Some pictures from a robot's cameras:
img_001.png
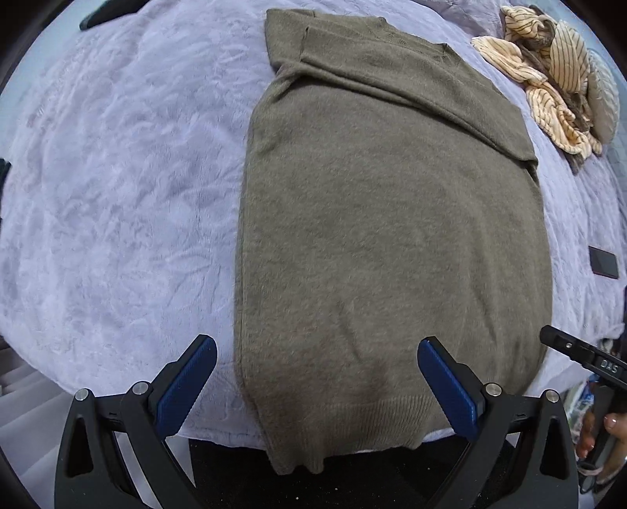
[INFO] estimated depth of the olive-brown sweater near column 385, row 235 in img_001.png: 0.191 m
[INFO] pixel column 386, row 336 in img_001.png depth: 0.176 m
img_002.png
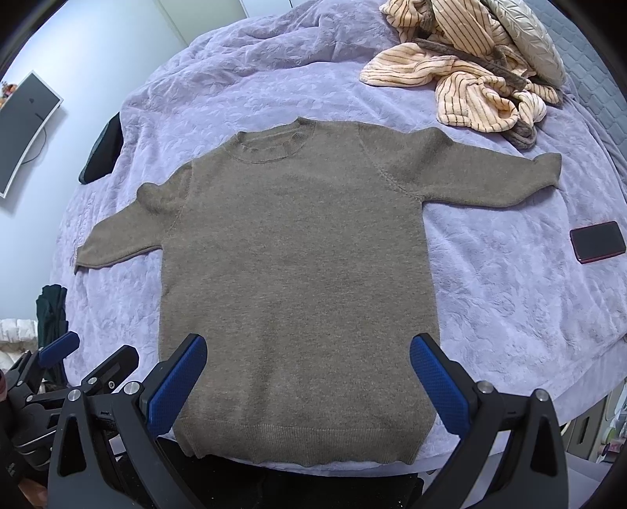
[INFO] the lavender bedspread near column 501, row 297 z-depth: 0.263 m
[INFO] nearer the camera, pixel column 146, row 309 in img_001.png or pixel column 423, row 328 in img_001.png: pixel column 146, row 309 in img_001.png
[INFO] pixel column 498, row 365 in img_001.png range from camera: 0.194 m
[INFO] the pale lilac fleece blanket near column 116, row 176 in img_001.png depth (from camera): 0.153 m
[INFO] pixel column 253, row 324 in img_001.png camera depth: 0.160 m
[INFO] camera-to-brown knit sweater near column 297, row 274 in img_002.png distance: 0.327 m
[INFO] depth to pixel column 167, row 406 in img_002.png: 0.069 m
